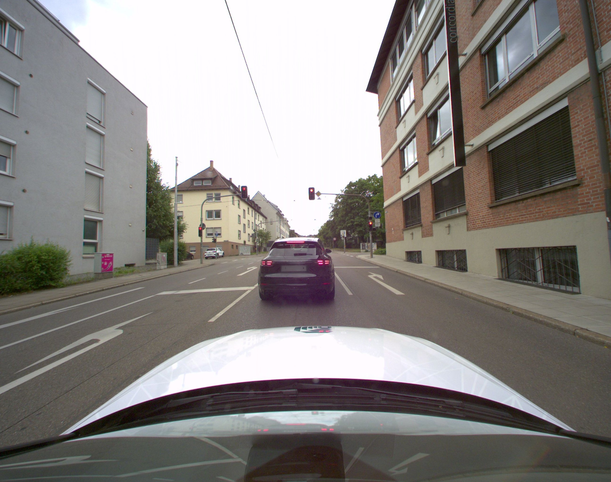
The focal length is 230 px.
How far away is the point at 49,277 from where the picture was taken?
29.4 ft

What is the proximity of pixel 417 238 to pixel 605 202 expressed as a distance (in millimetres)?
9047

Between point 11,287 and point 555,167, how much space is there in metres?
17.3

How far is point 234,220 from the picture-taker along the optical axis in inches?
1586

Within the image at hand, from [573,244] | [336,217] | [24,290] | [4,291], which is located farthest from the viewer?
[336,217]

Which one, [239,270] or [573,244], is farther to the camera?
[239,270]

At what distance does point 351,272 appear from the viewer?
11.3 metres

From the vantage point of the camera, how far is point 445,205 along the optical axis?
11127mm

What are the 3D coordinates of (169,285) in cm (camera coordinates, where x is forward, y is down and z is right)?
(933, 186, -573)

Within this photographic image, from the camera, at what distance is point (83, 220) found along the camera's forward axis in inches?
517

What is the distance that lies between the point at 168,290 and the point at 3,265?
514cm

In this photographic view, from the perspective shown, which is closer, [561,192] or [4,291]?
[561,192]

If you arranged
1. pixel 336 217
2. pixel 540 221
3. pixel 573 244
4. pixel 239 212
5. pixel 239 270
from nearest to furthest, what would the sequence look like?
pixel 573 244
pixel 540 221
pixel 239 270
pixel 239 212
pixel 336 217

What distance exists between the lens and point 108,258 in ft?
37.7

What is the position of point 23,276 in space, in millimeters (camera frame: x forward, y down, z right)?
(8225, 1319, -10288)

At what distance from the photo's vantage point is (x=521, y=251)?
719cm

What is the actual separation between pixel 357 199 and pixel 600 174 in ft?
119

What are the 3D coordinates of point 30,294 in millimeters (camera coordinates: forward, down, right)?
(8154, 1933, -9974)

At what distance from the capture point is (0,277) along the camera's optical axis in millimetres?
7645

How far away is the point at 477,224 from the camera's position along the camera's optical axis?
29.2 ft

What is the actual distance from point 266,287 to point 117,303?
15.7 feet

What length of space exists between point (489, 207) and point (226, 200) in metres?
36.3

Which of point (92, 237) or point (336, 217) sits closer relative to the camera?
point (92, 237)
